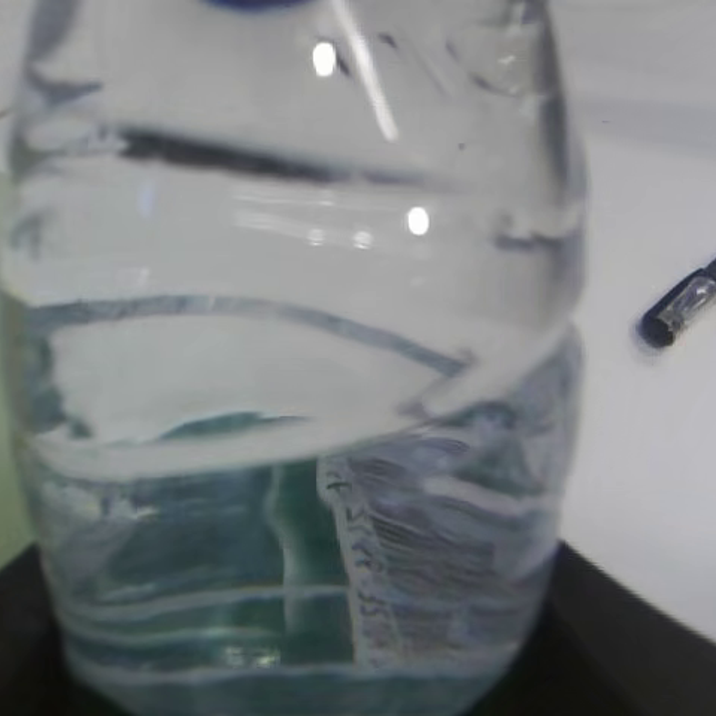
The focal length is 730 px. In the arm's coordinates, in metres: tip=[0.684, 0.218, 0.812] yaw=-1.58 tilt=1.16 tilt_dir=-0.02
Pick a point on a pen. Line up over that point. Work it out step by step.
Pen: at (703, 287)
Going straight down, the gripper lands at: (287, 666)
Gap right in the image ~ 0.142 m
Gap up in the image ~ 0.129 m
Image right, in the arm's axes = (cos(yaw), sin(yaw)) = (cos(-1.58), sin(-1.58)) = (-0.009, -1.000)
Image up, in the arm's axes = (-sin(yaw), cos(yaw)) = (1.000, -0.009)
Move = gap right * image right + gap up * image up = 0.142 * (-0.009, -1.000) + 0.129 * (1.000, -0.009) = (0.128, -0.143) m
New position = tip + move = (0.684, 0.218) + (0.128, -0.143) = (0.812, 0.075) m
Length of the move = sqrt(0.128**2 + (-0.143)**2) = 0.192 m
Lined up before moving (within 0.02 m)? 0.192 >= 0.02, so no
